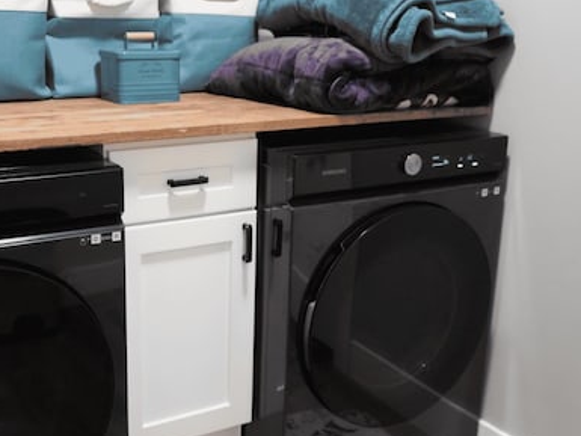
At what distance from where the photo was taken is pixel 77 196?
1394 mm

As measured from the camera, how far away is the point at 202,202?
5.32 feet

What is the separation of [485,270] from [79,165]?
109 centimetres

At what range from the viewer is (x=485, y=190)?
6.37 ft

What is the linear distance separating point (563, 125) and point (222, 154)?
82cm

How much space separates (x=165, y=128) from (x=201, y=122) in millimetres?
92

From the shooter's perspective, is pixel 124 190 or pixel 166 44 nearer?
pixel 124 190

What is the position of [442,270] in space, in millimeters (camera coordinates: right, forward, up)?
(378, 1921, -131)

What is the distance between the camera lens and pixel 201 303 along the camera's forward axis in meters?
1.67

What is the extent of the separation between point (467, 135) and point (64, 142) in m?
1.02

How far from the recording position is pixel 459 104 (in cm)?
193

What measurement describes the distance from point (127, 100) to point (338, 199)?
563 mm

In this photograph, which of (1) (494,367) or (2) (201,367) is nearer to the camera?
(2) (201,367)

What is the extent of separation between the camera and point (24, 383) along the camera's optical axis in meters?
1.40

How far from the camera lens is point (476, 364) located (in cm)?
206

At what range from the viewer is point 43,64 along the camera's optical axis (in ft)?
6.00

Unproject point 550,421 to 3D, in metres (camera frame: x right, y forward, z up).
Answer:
(0.65, 1.95, -0.51)

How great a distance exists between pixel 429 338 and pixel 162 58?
969 millimetres

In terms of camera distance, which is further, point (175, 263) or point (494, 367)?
point (494, 367)

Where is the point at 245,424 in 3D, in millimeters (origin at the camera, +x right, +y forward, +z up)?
(-114, 1891, -516)

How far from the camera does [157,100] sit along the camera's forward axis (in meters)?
1.84
